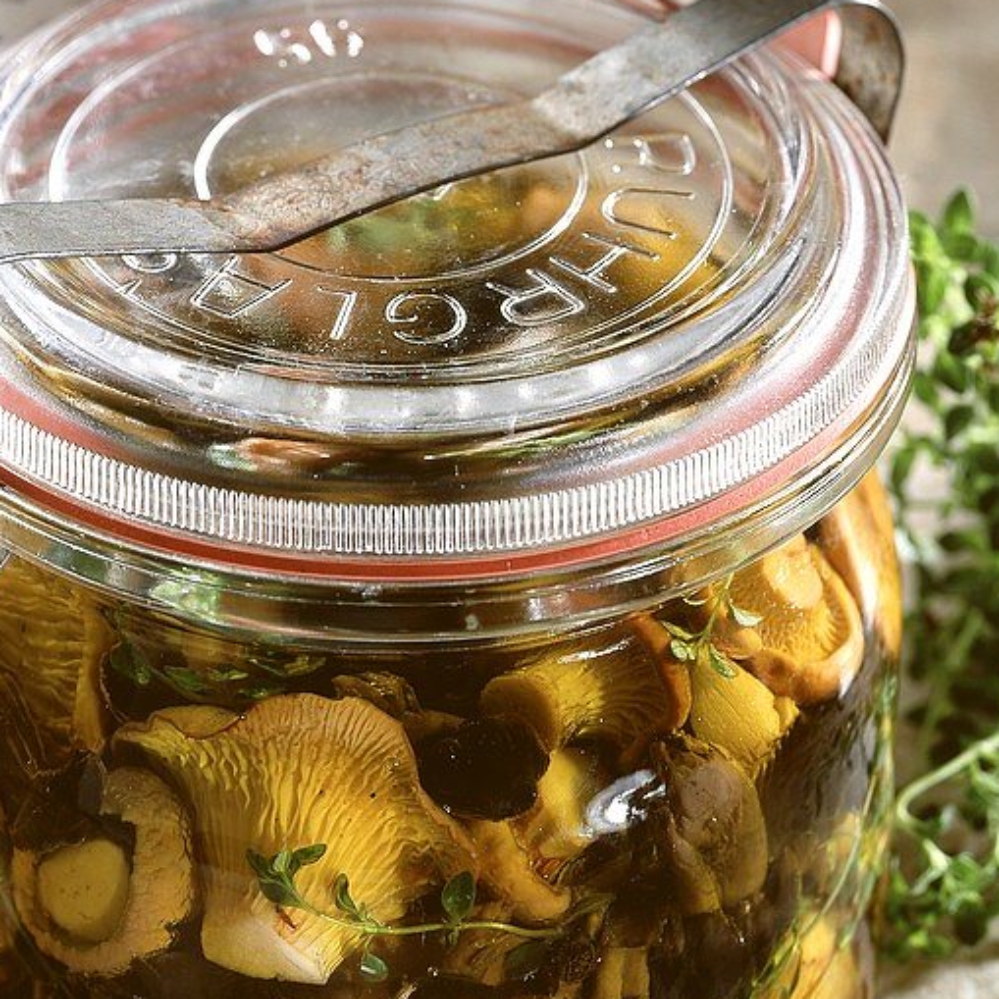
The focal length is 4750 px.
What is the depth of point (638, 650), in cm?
45.8
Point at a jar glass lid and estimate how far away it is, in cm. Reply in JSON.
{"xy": [407, 309], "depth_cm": 46.4}
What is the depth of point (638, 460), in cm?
44.6
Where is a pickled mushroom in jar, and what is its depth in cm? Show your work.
Position in the image: (295, 815)
Endpoints: (161, 713), (403, 911)
Apparent span = √((403 − 161)² + (911 − 713)²) = 313 px
Actual span ≈ 3.0 cm
Depth = focal length × actual span ÷ apparent span = 4750 × 3.0 ÷ 313 = 45.5 cm
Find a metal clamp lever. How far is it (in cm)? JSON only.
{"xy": [315, 209], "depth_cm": 46.7}
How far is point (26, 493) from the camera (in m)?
0.453
